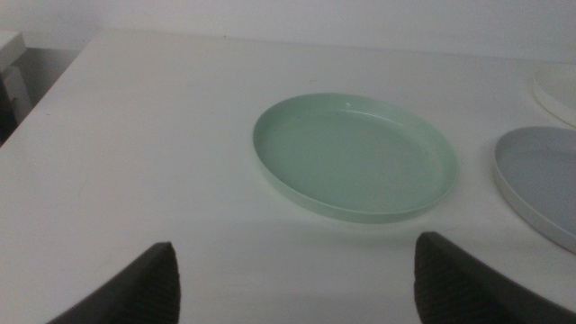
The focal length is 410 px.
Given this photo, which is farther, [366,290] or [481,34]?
[481,34]

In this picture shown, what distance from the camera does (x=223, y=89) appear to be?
473mm

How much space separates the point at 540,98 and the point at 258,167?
383 millimetres

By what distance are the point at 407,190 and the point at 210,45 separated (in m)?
0.366

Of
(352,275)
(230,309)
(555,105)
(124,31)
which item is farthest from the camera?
(124,31)

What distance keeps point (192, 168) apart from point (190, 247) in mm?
90

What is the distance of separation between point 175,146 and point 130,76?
0.512 feet

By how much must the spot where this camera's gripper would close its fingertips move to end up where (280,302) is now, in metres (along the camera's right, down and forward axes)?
(-0.011, 0.057, 0.134)

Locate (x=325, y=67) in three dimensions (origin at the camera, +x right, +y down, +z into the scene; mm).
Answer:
(44, -130, 550)

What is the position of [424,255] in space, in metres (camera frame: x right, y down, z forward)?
(0.035, 0.024, 0.109)

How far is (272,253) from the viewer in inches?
11.20

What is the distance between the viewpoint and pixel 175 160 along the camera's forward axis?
360mm

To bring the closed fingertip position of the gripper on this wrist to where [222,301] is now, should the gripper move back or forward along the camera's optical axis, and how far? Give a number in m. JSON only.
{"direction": "forward", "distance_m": 0.132}

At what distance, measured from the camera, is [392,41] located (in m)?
0.607

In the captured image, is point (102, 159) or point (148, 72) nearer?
point (102, 159)

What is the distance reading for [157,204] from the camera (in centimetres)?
31.4

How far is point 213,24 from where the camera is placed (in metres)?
0.587

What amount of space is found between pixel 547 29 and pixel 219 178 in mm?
548

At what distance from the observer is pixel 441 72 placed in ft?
1.866

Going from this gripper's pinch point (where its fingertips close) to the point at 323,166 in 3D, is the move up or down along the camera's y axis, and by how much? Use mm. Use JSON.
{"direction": "up", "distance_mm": 26}

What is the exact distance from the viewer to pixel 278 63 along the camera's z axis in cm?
54.7

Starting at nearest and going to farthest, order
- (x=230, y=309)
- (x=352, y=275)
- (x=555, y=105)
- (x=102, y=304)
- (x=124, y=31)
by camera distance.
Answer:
(x=102, y=304)
(x=230, y=309)
(x=352, y=275)
(x=555, y=105)
(x=124, y=31)

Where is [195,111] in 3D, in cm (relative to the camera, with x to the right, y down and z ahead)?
(-10.2, -5.6, 42.8)

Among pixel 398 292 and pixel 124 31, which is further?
pixel 124 31

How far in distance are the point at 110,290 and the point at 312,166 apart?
0.924ft

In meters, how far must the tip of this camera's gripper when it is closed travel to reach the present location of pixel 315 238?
0.182

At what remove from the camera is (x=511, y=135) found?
0.419 m
